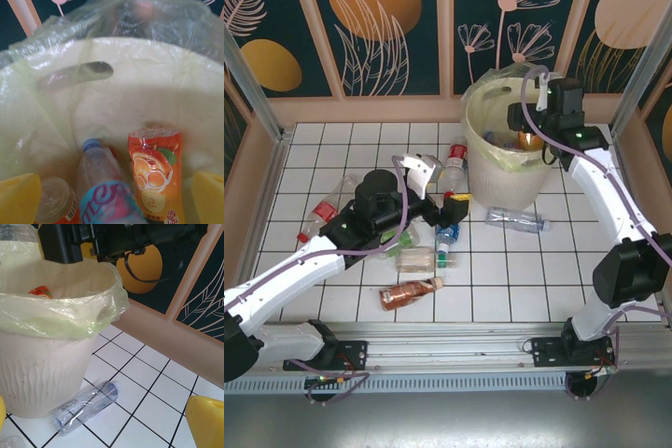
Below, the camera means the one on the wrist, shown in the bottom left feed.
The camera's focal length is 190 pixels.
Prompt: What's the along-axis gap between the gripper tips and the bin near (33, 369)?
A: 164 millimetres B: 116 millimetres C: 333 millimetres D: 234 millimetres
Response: A

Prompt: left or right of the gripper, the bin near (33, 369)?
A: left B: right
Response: A

